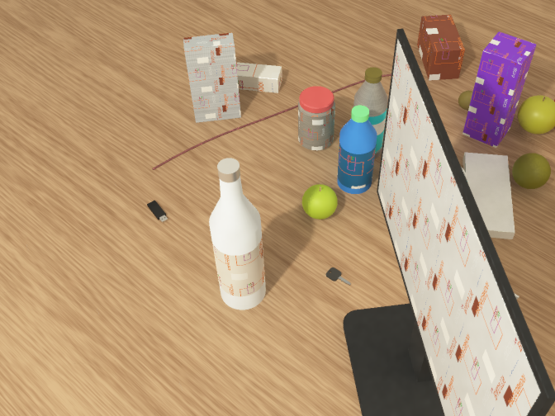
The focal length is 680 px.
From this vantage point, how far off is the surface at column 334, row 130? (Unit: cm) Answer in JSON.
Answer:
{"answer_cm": 138}
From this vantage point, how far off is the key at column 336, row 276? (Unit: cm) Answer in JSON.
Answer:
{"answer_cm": 115}
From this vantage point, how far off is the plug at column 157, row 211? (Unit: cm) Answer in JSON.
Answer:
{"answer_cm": 125}
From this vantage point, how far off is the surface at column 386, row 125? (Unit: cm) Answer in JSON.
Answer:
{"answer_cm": 98}
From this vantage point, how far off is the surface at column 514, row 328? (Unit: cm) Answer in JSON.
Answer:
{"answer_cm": 59}
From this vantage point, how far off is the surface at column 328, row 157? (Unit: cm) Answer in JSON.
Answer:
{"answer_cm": 134}
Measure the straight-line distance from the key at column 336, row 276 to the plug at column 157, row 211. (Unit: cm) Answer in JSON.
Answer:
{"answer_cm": 35}
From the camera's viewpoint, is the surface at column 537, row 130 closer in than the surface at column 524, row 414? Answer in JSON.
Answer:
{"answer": false}
